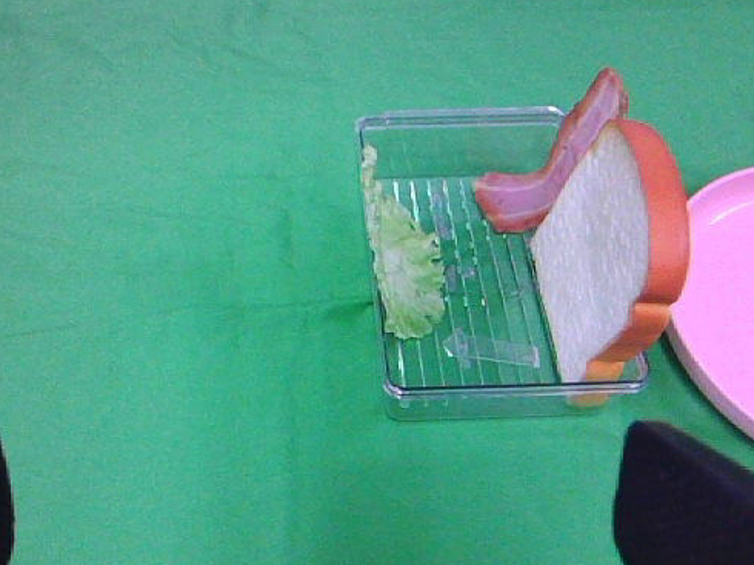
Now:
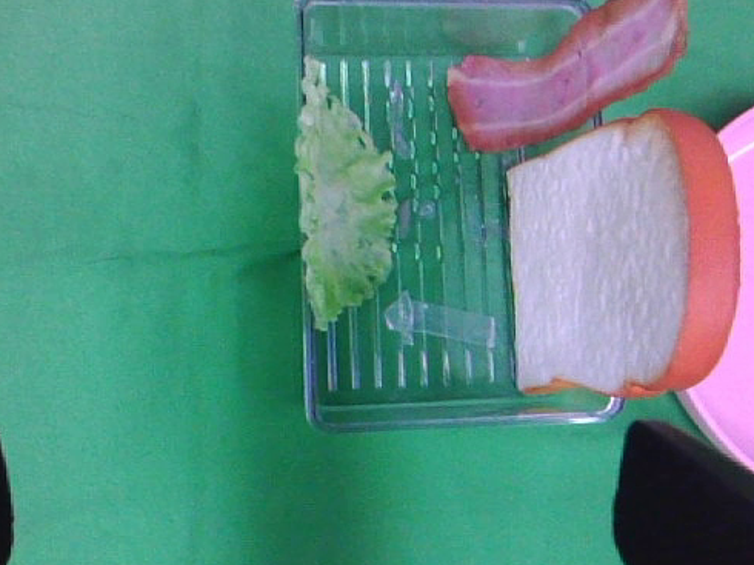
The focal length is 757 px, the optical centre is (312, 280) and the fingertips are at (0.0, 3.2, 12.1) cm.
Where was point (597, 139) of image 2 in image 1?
[579, 168]
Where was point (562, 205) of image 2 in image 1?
[568, 232]
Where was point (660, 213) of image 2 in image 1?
[621, 174]
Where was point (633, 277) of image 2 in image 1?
[617, 231]
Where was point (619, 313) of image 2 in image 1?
[615, 264]
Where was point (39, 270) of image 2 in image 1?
[172, 318]
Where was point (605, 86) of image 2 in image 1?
[584, 156]
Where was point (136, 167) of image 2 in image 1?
[245, 251]
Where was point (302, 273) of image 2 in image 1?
[374, 304]
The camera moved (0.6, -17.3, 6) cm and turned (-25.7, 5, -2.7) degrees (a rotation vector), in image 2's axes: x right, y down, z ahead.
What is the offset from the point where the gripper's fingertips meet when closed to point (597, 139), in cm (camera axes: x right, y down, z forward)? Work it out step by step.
Match in image 1: (579, 168)
Lens distortion: small
Corrected for the turn = (579, 168) rotated by (25.7, -5, 2.7) degrees = (562, -208)
Shift in y = -208 - 139 = -347 px
Pixels from centre = -208 - 280 = -488 px
Depth = (focal length × move down - pixels from centre × move ahead) / shift = (757 × (-17.3) - (-488) × 6) / (-347) = (-13096.1 - (-2928)) / (-347) = -10168.1 / (-347) = 29.3 cm
Right of the camera = (x - centre x) × depth / focal length = (597 - 312) × 29.3 / 757 = 11.0 cm
Down from the camera = (y - centre y) × depth / focal length = (139 - 280) × 29.3 / 757 = -5.5 cm
From the fingertips = (right, down, depth) - fingertips = (11.0, -5.5, 29.3) - (0.0, 3.2, 12.1) = (11.0, -8.7, 17.2) cm
Is that point where the fingertips would close? no
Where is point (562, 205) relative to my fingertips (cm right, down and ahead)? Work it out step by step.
Match in image 1: (568, 232)
Lens distortion: small
Corrected for the turn = (568, 232) rotated by (25.7, -5, 2.7) degrees = (536, -125)
Shift in y = -125 - 205 = -330 px
Pixels from centre = -125 - 280 = -405 px
Depth = (focal length × move down - pixels from centre × move ahead) / shift = (757 × (-17.3) - (-405) × 6) / (-330) = (-13096.1 - (-2430)) / (-330) = -10666.1 / (-330) = 32.3 cm
Right of the camera = (x - centre x) × depth / focal length = (562 - 312) × 32.3 / 757 = 10.7 cm
Down from the camera = (y - centre y) × depth / focal length = (205 - 280) × 32.3 / 757 = -3.2 cm
From the fingertips = (right, down, depth) - fingertips = (10.7, -3.2, 32.3) - (0.0, 3.2, 12.1) = (10.7, -6.4, 20.2) cm
Is that point where the fingertips would close? no
